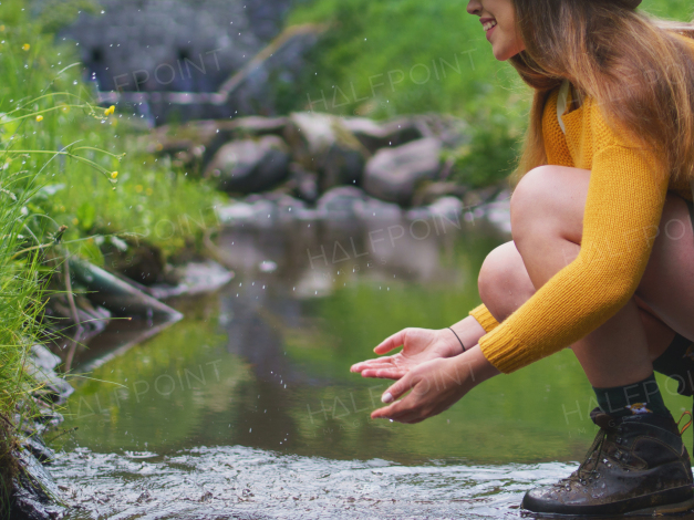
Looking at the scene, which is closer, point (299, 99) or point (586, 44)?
point (586, 44)

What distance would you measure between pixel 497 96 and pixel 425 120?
121cm

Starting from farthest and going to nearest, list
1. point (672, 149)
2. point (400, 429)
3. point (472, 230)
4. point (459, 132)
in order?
point (459, 132), point (472, 230), point (400, 429), point (672, 149)

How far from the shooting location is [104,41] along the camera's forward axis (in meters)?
22.3

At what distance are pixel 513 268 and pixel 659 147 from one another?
48 cm

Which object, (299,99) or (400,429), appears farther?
(299,99)

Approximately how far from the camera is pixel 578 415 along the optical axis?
3808 mm

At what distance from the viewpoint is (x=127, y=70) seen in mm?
22818

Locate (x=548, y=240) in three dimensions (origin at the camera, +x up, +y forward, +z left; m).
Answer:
(0.05, 2.35, -0.45)

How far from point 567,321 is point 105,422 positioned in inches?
76.6

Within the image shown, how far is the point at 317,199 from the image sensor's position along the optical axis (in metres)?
14.9

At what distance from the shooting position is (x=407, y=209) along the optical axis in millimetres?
14517

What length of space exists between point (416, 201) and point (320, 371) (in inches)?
409

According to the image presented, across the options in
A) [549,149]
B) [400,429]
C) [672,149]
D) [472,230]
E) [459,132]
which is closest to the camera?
[672,149]

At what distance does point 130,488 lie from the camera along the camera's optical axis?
2.73 m

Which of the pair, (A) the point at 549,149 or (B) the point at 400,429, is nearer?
(A) the point at 549,149

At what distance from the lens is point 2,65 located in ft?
23.6

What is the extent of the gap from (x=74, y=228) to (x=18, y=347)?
3.11 m

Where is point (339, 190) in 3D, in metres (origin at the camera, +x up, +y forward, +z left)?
(1.01, 15.05, 0.12)

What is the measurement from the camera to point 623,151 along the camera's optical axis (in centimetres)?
215

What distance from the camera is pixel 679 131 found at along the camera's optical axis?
7.18 feet

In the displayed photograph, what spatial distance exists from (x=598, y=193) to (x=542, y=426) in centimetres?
163

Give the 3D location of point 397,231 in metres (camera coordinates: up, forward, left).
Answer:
(0.32, 11.64, -0.56)
